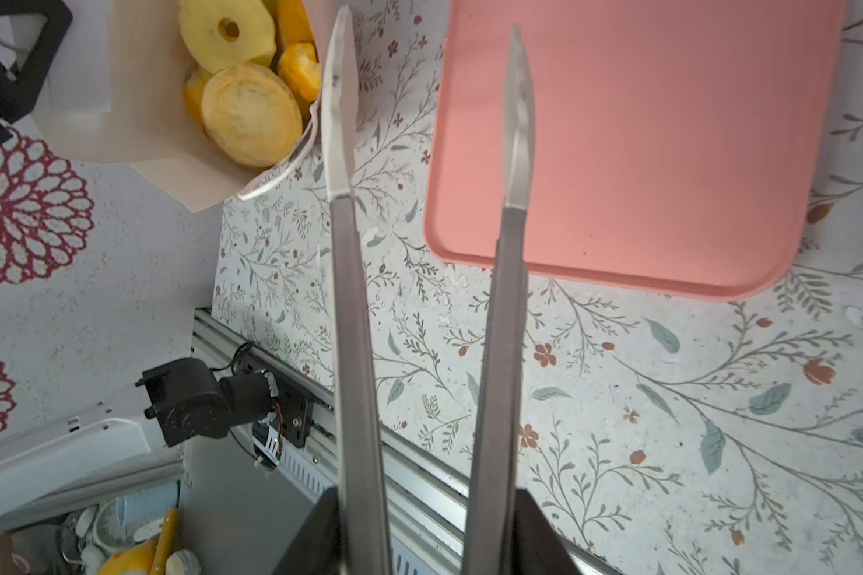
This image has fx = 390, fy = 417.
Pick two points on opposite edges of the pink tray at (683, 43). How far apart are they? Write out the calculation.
Actual size ≈ 27.8 cm
Opposite edges: (443, 80), (821, 128)
Size in the image = √((821 − 443)² + (128 − 80)²) = 381 px
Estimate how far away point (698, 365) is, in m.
0.244
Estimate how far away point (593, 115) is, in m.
0.288
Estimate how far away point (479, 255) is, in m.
0.349
